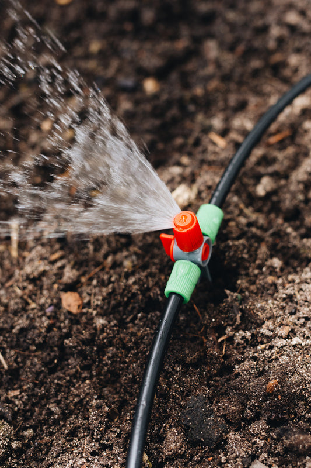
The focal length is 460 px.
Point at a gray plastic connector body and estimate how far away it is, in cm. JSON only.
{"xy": [194, 254], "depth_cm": 20.5}
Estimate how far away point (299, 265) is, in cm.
25.2
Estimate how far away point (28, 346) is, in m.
0.237
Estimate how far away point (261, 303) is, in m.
0.235
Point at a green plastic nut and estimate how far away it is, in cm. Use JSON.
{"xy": [183, 279], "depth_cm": 20.3}
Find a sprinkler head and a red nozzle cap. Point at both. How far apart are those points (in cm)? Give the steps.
Sprinkler head: at (187, 240), depth ≈ 19.8 cm
Red nozzle cap: at (187, 231), depth ≈ 19.5 cm
Difference in the image plane ≈ 0.4 cm
Depth difference = 19.8 - 19.5 = 0.3 cm
Straight-line distance = sqrt(difference in the image plane^2 + depth difference^2) = sqrt(0.4^2 + 0.3^2) = 0.5 cm
